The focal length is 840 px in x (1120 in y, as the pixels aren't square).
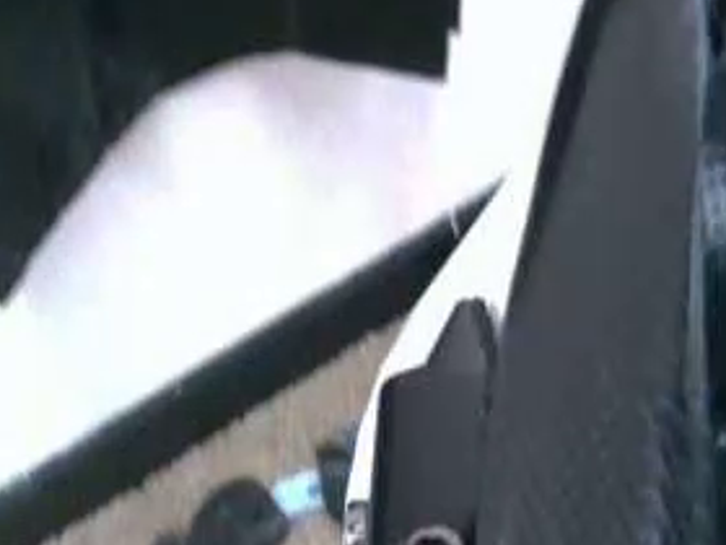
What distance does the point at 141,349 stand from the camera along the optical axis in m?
0.558

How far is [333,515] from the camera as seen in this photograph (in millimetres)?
588

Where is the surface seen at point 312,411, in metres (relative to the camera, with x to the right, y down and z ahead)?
(-0.037, 0.080, 0.643)

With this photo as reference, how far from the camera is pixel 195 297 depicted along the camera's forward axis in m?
0.562

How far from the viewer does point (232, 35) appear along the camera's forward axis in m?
0.473

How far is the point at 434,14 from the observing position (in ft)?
1.511

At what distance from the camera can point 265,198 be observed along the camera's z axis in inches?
21.87

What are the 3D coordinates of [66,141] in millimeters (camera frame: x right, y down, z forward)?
(-138, -45, 409)

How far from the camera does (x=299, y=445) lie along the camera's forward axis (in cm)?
62.7

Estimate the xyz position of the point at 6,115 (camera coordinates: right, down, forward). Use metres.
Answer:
(-0.147, -0.048, 0.365)

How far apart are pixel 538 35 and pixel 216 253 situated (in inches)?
10.13

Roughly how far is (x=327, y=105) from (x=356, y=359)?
177 millimetres

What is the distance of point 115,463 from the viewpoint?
0.593 meters

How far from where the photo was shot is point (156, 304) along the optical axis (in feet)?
1.797
